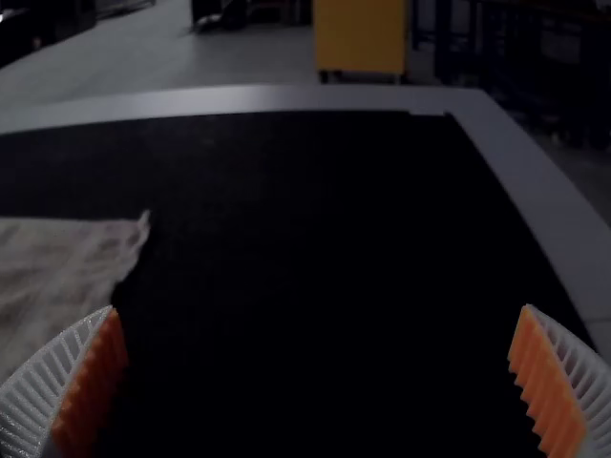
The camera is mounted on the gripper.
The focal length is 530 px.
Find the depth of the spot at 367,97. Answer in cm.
approximately 97.2 centimetres
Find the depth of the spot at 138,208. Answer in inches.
approximately 22.3 inches
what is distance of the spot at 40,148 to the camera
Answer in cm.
approximately 76.6 centimetres
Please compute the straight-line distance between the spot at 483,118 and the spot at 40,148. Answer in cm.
approximately 77.2 centimetres
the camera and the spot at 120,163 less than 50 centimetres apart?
nope
